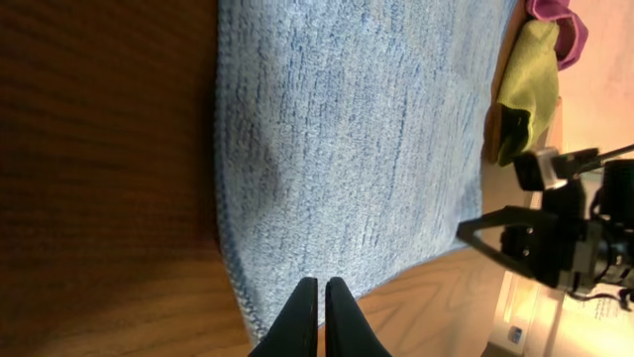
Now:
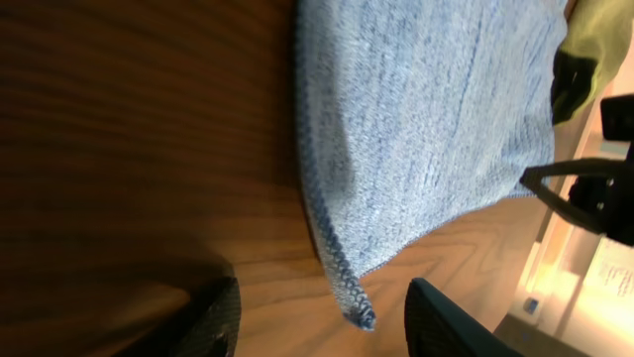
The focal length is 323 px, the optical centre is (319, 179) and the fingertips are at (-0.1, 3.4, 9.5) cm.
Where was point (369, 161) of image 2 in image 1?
[299, 227]
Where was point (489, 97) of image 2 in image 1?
[425, 162]
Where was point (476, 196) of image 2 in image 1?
[417, 252]
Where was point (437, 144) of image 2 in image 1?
[372, 207]
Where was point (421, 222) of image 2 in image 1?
[362, 281]
